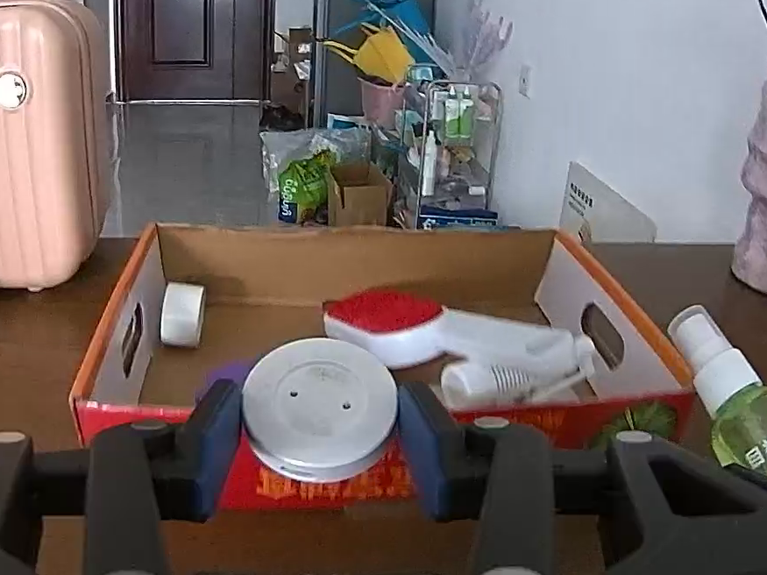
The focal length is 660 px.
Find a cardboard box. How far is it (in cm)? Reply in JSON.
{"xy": [358, 191], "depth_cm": 232.3}
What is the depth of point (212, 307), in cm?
51.6
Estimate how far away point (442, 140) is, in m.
2.03
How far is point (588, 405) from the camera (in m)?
0.30
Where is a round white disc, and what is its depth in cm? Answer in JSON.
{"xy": [318, 401], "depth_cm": 14.4}
